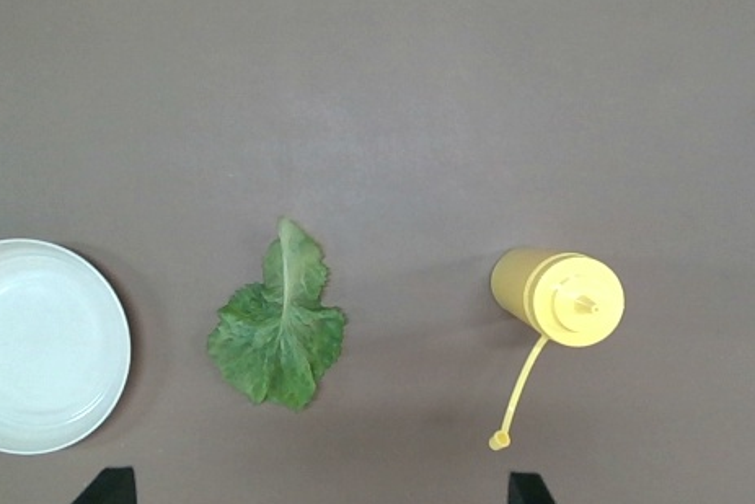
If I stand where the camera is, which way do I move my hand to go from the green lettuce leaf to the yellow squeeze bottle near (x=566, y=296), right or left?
right
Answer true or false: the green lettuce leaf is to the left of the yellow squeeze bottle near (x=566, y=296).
true
